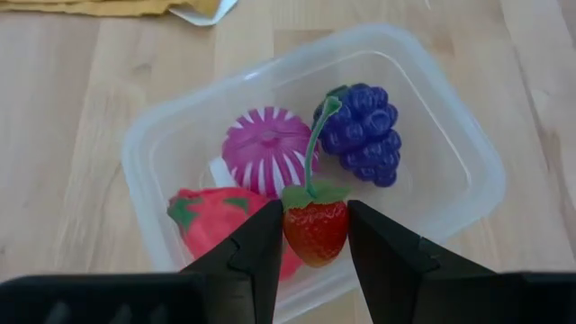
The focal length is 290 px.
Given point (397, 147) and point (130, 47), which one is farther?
point (130, 47)

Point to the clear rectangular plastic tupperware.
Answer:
[450,135]

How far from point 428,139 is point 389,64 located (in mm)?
59

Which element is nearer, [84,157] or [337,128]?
[337,128]

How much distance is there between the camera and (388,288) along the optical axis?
0.072m

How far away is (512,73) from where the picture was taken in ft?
0.727

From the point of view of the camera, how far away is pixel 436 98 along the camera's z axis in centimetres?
16.5

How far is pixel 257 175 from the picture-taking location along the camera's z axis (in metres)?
0.155

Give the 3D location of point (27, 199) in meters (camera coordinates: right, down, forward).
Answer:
(-0.176, 0.023, 0.193)

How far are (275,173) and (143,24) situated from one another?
0.596 feet

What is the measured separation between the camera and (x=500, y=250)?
7.26 inches

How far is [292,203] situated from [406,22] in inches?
8.25

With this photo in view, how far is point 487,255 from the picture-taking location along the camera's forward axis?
0.184m

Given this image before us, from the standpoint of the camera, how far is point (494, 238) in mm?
187

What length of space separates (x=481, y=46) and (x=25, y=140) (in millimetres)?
350

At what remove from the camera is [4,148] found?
0.203 metres

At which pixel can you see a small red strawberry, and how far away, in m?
(314,229), 0.096 m

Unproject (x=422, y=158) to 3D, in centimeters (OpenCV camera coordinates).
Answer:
(9.2, -0.4, 20.1)

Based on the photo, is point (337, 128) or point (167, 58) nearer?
point (337, 128)
